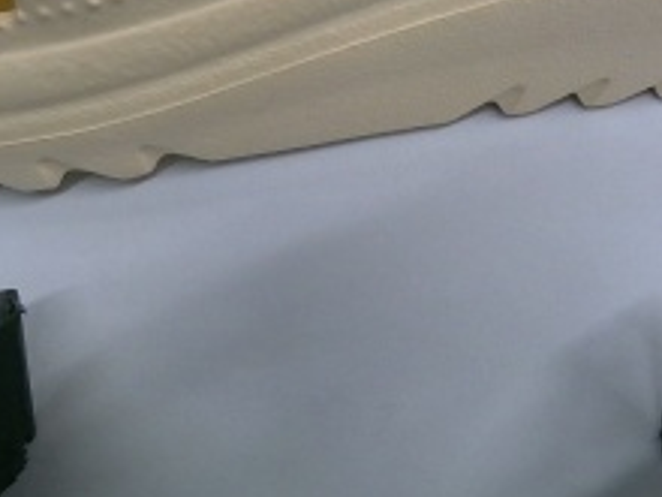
| point-to-point distance the surface at (142, 335)–the surface at (109, 432) | 0.7 in |
| point-to-point distance the surface at (52, 450)–the surface at (491, 471) | 3.0 in |
| point-to-point distance the surface at (70, 387)–the surface at (49, 278) | 0.9 in |
